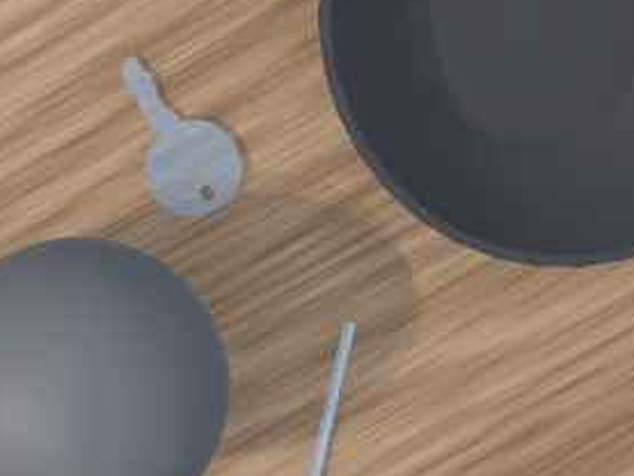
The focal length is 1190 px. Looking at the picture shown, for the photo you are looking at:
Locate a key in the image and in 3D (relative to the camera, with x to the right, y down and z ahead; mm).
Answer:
(184, 152), at (-36, -23, 318)

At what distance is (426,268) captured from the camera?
0.338 meters

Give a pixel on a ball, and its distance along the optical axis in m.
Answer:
[76,390], 0.252 m

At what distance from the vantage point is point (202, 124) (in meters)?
0.317

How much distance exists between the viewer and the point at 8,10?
30.6cm

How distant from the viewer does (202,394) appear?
0.271m

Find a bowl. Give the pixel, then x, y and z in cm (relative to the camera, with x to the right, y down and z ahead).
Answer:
(573,1), at (6.9, -6.4, 32.8)

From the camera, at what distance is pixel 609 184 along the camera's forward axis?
32.7 cm

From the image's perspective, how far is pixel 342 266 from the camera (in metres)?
0.334

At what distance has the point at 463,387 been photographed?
34.6 centimetres

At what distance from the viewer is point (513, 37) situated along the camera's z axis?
32.7 cm
